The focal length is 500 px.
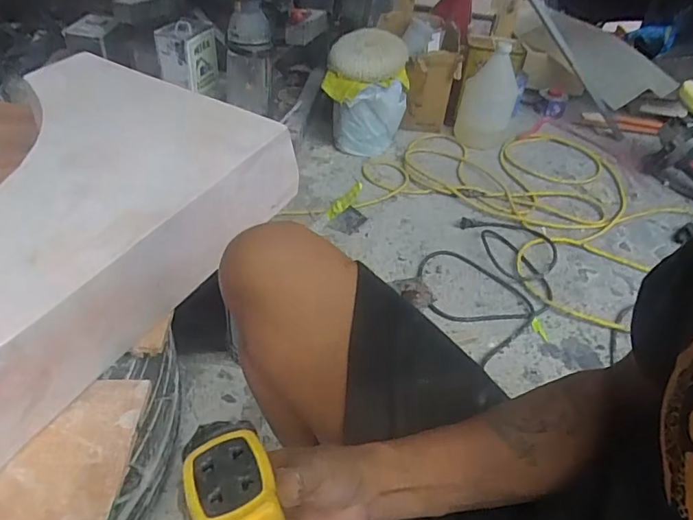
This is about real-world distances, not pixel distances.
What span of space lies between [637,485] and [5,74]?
5.428 ft

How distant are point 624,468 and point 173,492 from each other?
607mm

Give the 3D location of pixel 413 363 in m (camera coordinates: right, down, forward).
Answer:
(0.057, 0.089, 0.429)

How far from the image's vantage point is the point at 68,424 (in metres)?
0.503

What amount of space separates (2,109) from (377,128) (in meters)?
0.872

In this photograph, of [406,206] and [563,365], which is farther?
[406,206]

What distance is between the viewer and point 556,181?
1.448 metres

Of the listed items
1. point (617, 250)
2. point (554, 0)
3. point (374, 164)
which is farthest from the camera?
point (554, 0)

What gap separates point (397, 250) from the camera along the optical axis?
115.7cm

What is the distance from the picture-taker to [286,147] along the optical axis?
0.699 m

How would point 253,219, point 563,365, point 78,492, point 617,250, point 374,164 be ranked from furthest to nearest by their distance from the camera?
point 374,164, point 617,250, point 563,365, point 253,219, point 78,492

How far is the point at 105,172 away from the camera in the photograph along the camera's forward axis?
57.9 centimetres

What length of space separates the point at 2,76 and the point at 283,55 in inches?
30.94

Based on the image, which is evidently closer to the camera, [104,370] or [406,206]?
[104,370]

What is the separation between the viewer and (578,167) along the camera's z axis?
1513 millimetres

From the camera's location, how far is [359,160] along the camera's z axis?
1429 mm

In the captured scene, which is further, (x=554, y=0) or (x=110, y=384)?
(x=554, y=0)

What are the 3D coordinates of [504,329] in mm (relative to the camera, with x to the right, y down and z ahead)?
(318, 140, 1013)

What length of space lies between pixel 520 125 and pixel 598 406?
1403mm

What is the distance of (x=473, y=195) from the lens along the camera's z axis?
1.352 m

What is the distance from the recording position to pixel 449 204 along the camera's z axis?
1311mm

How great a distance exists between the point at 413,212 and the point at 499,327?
1.264 feet

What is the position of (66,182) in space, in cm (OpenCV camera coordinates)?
(-30.7, -8.5, 55.0)
